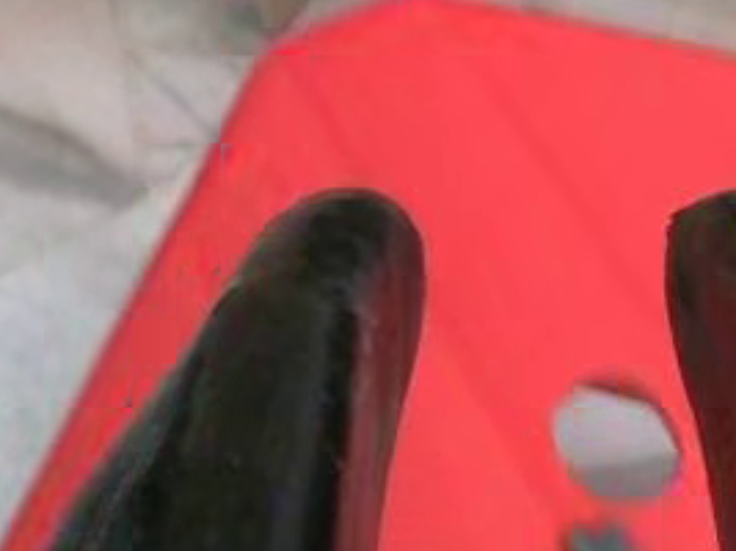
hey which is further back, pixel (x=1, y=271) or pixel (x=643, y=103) The more distant is pixel (x=1, y=271).
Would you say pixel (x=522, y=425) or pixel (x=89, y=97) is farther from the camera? It's pixel (x=89, y=97).
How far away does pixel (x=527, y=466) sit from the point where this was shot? 0.250 metres.
